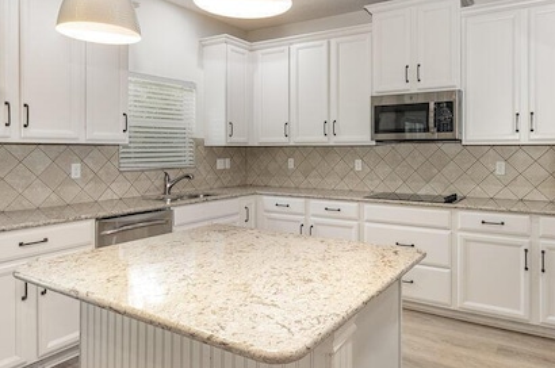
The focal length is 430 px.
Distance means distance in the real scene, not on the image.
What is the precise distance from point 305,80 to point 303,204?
4.16ft

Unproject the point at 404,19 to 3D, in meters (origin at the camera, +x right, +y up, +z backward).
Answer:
(1.09, 1.42, -3.59)

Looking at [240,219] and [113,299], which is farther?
[240,219]

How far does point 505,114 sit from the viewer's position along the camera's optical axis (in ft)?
10.7

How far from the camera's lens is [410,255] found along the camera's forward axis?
69.2 inches

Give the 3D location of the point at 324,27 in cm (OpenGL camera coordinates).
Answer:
(51, 170, -458)

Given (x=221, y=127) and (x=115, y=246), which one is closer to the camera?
(x=115, y=246)

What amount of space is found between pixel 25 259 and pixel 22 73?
45.7 inches

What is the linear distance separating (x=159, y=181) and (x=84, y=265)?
255 cm

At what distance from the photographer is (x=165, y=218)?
3.42 meters

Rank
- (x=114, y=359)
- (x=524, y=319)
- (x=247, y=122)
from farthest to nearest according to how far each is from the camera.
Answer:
(x=247, y=122)
(x=524, y=319)
(x=114, y=359)

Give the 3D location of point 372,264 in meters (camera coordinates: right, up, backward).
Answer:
(0.36, -0.30, -1.60)

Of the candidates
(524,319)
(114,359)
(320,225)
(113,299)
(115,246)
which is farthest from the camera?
(320,225)

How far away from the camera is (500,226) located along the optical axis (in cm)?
310

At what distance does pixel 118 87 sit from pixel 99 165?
68 centimetres

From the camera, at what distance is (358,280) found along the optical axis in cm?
140

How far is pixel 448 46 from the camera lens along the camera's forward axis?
3410 millimetres

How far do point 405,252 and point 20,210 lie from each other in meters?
2.65

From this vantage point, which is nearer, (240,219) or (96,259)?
(96,259)

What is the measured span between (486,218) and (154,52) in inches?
126

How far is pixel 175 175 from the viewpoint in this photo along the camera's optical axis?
168 inches

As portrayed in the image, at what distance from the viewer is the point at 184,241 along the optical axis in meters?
2.03

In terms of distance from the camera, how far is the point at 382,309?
5.56ft
